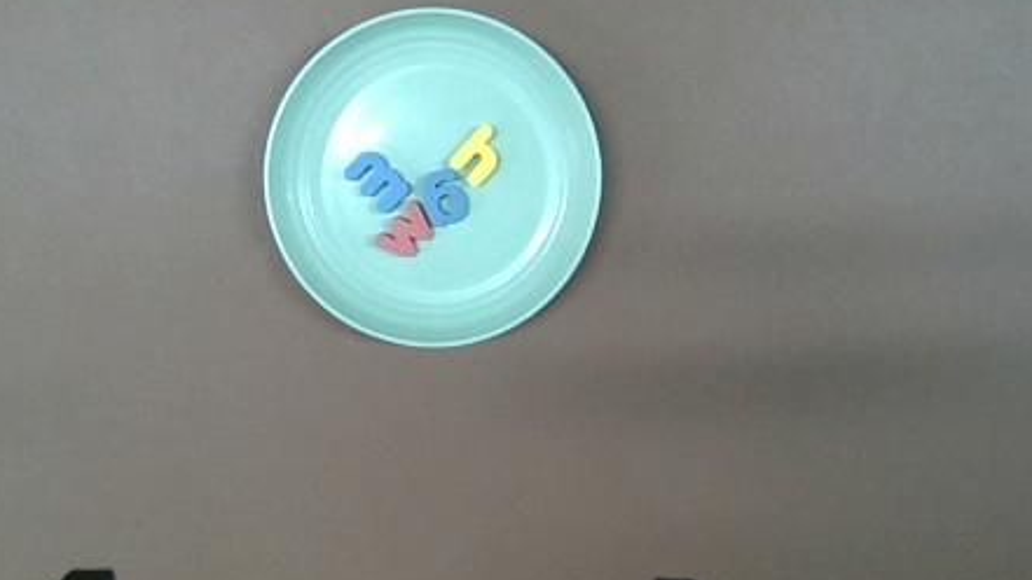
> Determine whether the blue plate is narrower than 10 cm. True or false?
false
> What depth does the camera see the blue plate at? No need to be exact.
Approximately 56 cm.
